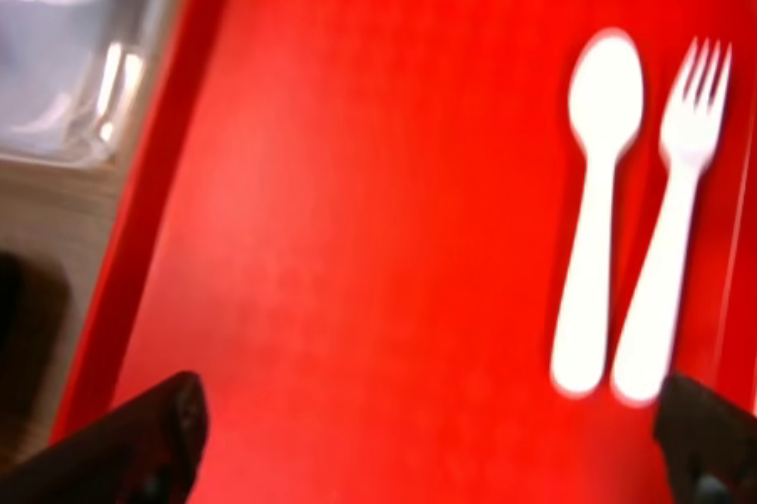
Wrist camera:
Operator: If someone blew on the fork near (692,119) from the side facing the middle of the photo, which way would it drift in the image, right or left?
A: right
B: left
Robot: A
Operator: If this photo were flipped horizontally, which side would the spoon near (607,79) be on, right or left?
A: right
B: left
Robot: B
